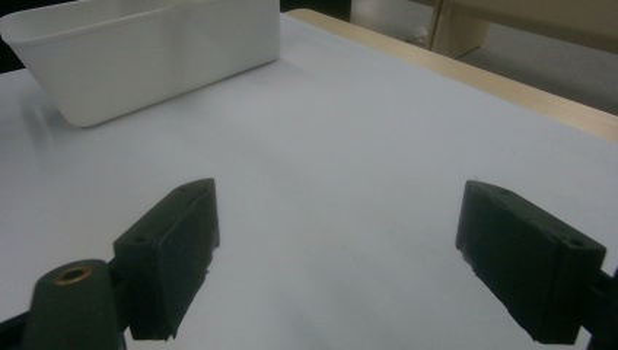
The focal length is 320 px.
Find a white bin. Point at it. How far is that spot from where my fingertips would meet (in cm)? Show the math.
Where the fingertips would meet: pixel (333, 193), depth: about 11.2 cm
White bin: pixel (114, 54), depth: about 30.0 cm
Ahead = object depth - fingertip depth = 30.0 - 11.2 = 18.8 cm
Right of the fingertips: about -19.4 cm
Down from the fingertips: about -12.1 cm
Straight-line distance = sqrt(ahead^2 + right^2 + down^2) = sqrt(18.8^2 + (-19.4)^2 + (-12.1)^2) = 29.6 cm
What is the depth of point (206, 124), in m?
0.33
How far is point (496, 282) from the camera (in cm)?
7.9
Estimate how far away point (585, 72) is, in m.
1.78
